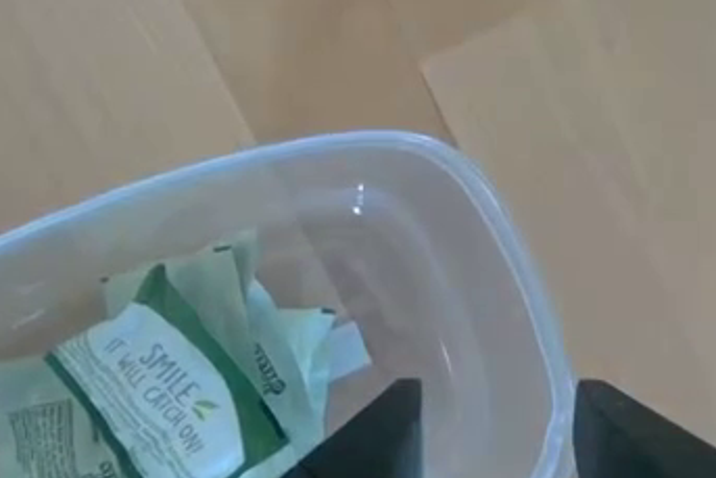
**Question:** How far do the fingertips need to slide left or right to match up with the packet at pixel (x=161, y=412), in inches?
**Answer:** Left 2.7 inches.

**Question:** how far ahead of the gripper tips is the packet at pixel (x=161, y=412) along its axis
Report lengths in inches.
**Answer:** Roughly 1.3 inches.

